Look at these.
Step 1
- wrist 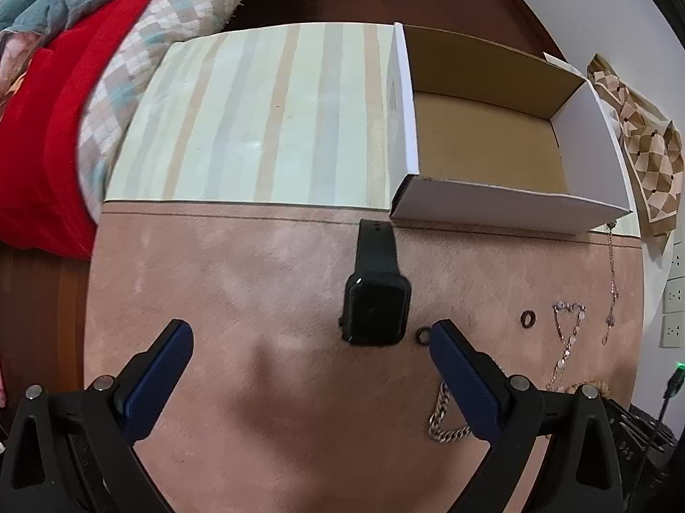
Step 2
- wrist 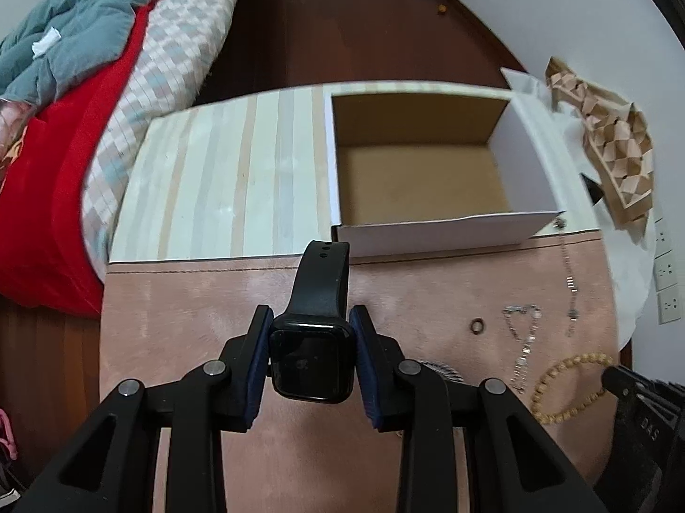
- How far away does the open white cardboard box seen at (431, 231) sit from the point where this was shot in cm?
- Estimated at 18.3 centimeters.
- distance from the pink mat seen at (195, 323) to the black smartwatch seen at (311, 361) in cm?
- Looks like 17.1 centimeters.
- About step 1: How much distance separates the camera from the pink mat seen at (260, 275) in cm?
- Somewhere near 19.2 centimeters.
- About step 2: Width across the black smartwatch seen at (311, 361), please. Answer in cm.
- Maybe 2.7 centimeters.
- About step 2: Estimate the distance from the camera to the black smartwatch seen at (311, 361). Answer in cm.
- About 10.0 centimeters from the camera.
